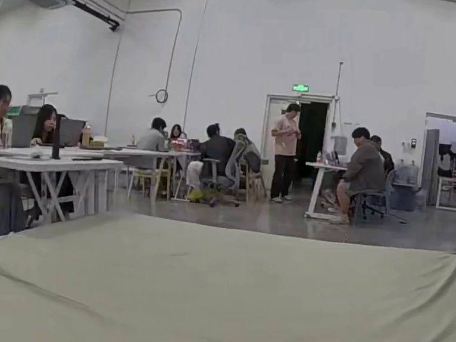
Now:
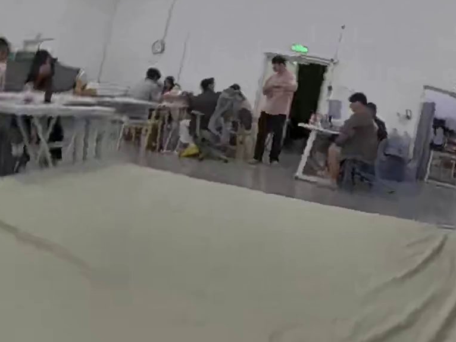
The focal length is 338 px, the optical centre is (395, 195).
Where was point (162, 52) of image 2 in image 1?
[166, 101]
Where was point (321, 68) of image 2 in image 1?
[324, 106]
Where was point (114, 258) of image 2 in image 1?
[131, 308]
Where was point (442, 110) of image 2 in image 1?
[446, 136]
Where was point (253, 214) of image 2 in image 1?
[266, 256]
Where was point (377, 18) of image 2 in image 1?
[373, 51]
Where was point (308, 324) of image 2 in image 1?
out of view
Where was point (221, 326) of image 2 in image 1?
out of view
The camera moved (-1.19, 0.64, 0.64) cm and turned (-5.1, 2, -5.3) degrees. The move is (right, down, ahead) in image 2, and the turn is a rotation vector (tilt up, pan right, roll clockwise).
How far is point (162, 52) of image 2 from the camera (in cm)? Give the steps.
In image 1: (166, 101)
Lens distortion: too large to triangulate
Depth by eye ≈ 605.2 cm
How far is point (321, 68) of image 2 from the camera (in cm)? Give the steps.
In image 1: (324, 106)
Lens distortion: too large to triangulate
Depth by eye ≈ 679.4 cm
